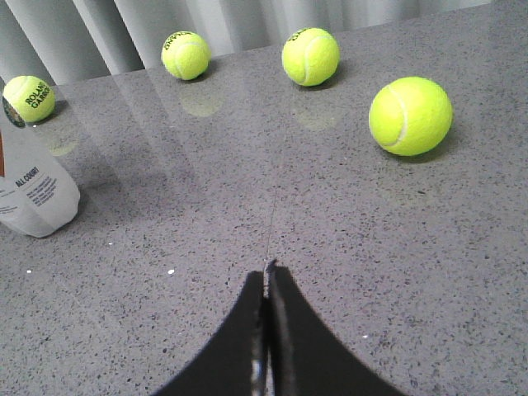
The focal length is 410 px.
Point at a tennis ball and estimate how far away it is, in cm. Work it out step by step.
Pixel: (411, 110)
Opposite edges: (410, 77), (410, 155)
Size in the image = 155 - 77 = 78 px
Physical size ≈ 6.5 cm
Distance from the camera = focal length * physical size / size in the image = 410 * 6.5 / 78 = 34.2 cm
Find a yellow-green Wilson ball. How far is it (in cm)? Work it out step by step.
Pixel: (310, 53)
Opposite edges: (291, 36), (330, 76)
Size in the image = sqrt((330 - 291)^2 + (76 - 36)^2) = 56 px
Physical size ≈ 6.5 cm
Distance from the camera = focal length * physical size / size in the image = 410 * 6.5 / 56 = 47.6 cm
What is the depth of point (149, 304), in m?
0.311
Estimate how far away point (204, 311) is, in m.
0.293
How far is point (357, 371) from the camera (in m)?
0.067
